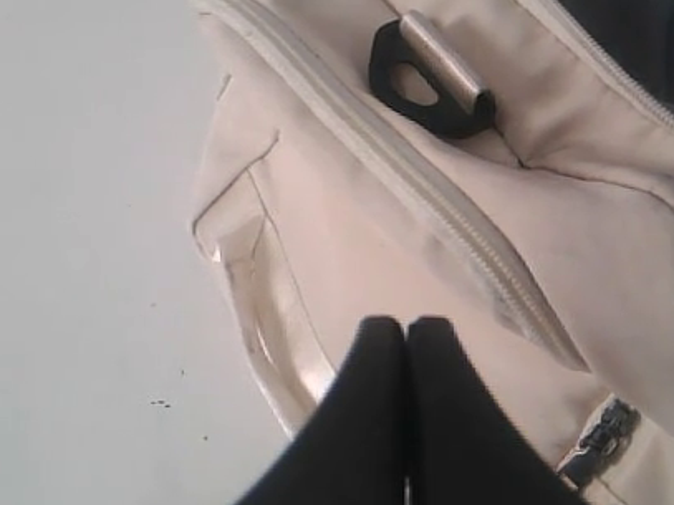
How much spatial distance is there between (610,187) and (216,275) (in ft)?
0.809

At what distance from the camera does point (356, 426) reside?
8.8 cm

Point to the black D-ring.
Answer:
(398,72)

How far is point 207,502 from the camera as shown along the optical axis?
364mm

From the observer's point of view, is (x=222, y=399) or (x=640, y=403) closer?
(x=640, y=403)

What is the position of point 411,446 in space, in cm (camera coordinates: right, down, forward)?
(0.9, 2.2, 9.6)

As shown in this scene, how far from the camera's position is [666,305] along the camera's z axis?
0.629 ft

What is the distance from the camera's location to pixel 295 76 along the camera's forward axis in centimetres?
23.6

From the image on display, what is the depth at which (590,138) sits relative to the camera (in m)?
0.233

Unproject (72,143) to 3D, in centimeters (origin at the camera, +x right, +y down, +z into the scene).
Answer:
(-15.2, -6.3, 47.8)

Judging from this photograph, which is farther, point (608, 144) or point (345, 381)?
point (608, 144)

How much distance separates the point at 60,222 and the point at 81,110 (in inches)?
3.12

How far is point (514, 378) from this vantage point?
293 millimetres

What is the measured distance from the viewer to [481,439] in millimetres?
85

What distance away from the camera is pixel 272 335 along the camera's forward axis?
372 millimetres

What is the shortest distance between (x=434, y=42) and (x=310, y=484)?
0.189 metres

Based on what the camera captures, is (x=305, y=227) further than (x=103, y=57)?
No

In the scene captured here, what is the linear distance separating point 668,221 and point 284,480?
0.469 ft
